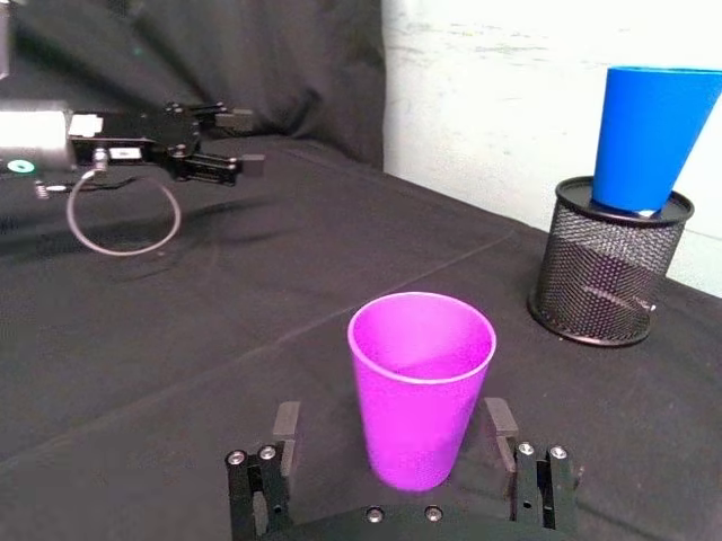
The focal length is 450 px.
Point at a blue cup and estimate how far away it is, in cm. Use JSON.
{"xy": [658, 107], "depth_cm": 24.6}
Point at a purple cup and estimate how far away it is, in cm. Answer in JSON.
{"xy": [422, 346], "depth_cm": 23.1}
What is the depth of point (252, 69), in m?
0.767
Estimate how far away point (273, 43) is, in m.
0.749
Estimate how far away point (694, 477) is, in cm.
22.2
